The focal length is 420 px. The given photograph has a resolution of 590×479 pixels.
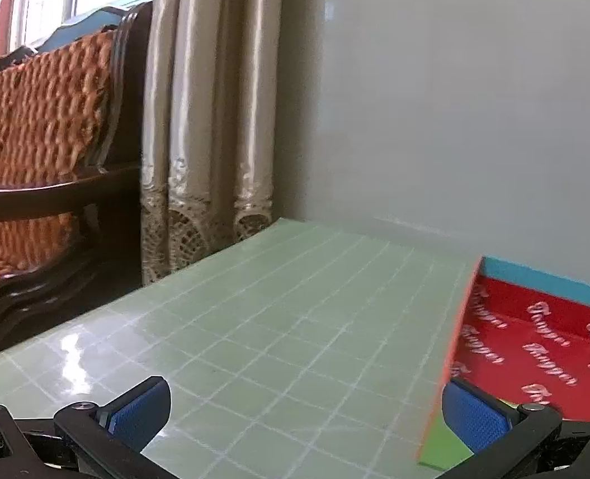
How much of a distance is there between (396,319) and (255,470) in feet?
0.68

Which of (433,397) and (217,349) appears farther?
(217,349)

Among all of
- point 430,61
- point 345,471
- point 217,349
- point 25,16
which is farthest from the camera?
point 25,16

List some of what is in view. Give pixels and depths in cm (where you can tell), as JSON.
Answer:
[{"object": "box", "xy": [560, 359], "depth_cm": 30.1}, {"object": "wooden sofa", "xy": [1, 185]}, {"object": "table", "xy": [253, 319], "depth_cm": 34.3}]

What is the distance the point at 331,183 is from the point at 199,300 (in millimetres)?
353

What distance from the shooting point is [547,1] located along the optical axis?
42.6 cm

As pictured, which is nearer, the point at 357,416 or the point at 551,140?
the point at 357,416

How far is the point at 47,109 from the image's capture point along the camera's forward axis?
0.75m

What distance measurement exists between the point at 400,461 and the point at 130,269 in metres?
0.61

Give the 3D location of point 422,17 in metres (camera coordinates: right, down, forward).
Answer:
(0.179, -0.325, 0.524)

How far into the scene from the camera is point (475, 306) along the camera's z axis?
383 mm

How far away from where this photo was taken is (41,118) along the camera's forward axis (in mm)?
762

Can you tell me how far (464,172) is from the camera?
0.55 metres

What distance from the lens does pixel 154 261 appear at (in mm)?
640

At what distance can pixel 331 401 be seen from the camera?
25.1 cm

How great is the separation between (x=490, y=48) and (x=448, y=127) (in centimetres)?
13.2

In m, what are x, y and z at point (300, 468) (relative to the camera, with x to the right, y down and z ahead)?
(0.002, 0.119, 0.195)

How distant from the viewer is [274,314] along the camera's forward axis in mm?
355
